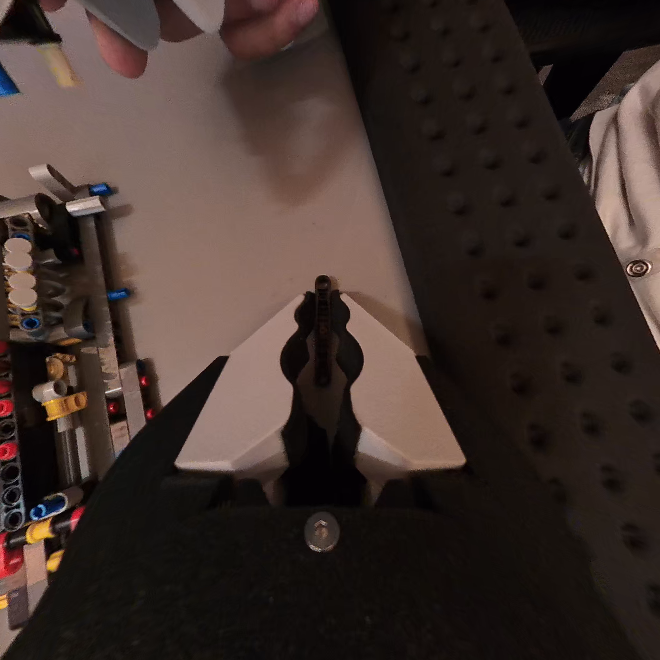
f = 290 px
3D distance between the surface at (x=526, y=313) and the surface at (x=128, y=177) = 22.3 centimetres.
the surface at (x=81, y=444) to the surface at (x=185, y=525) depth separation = 8.2 centimetres.
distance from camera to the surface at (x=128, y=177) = 16.5 centimetres.
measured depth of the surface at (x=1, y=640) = 12.1 centimetres.
